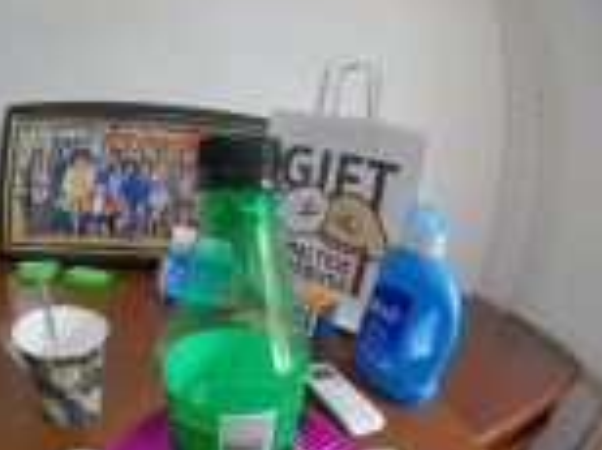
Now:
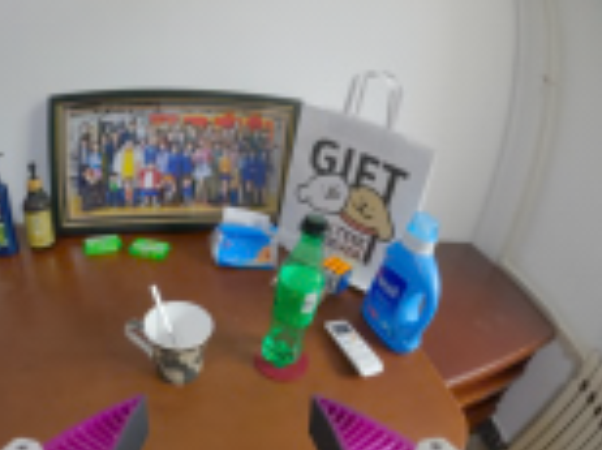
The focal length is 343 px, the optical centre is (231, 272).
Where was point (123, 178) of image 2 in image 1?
[71, 199]
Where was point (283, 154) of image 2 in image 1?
hidden
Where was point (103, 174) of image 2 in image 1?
[51, 193]
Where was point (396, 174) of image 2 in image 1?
[385, 170]
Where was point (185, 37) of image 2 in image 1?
[152, 53]
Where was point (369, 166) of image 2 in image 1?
[351, 167]
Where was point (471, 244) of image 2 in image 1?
[478, 296]
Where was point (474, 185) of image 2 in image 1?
[477, 227]
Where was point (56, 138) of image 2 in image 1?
[8, 151]
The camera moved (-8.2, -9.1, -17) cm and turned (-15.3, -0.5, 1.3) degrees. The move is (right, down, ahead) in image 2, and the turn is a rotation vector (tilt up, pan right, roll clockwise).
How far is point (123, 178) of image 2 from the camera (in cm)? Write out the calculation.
Same point in image 1: (71, 199)
Lens distortion: too large to triangulate
Estimated depth ≈ 77.4 cm
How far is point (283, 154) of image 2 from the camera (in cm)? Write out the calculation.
Same point in image 1: hidden, so can't triangulate
Estimated depth ≈ 84.4 cm
